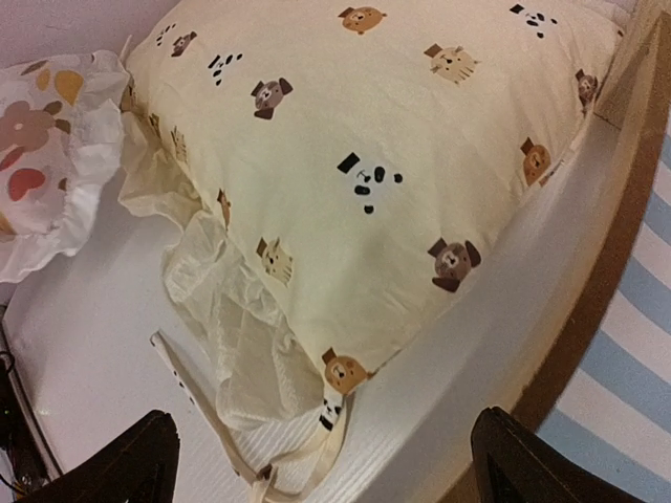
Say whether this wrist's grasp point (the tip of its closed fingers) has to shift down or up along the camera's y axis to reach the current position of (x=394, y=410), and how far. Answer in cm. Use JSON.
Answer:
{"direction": "down", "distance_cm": 5.2}

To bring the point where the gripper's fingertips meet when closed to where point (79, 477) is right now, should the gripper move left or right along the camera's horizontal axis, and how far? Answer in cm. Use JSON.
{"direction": "left", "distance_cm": 5.4}

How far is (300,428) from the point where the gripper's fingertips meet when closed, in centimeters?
15.6

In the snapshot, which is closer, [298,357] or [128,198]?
[298,357]

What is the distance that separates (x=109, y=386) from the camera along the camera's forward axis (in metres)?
0.29

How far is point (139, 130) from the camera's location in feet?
1.00

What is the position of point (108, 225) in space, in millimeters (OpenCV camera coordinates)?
(-245, -29, 351)

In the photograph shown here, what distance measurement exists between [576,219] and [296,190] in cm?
19.9

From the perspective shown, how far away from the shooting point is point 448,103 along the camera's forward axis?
181mm

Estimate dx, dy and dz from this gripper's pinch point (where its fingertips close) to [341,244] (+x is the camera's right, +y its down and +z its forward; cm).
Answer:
(0.7, -5.6, 9.2)

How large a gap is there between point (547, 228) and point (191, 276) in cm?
27.6

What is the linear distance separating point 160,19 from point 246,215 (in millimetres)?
375

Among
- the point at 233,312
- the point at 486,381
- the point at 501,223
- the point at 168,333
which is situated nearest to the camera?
the point at 501,223

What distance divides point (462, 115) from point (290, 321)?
154 millimetres

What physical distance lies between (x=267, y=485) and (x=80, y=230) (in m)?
0.24

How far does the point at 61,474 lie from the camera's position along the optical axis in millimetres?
277

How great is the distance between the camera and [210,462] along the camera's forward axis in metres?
0.24

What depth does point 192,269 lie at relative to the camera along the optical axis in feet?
0.91

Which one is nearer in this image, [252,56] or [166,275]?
[252,56]

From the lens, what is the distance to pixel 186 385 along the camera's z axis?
0.26 metres

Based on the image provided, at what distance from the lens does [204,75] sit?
9.47 inches

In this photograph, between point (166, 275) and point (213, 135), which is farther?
point (166, 275)

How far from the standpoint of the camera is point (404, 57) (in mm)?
190

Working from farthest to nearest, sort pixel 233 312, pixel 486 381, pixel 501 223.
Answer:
1. pixel 233 312
2. pixel 486 381
3. pixel 501 223

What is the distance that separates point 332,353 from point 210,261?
0.13 meters

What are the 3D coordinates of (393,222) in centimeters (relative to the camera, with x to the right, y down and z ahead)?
(3.3, -1.5, 18.1)

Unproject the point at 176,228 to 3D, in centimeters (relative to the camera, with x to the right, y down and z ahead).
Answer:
(-14.1, -2.2, 31.6)
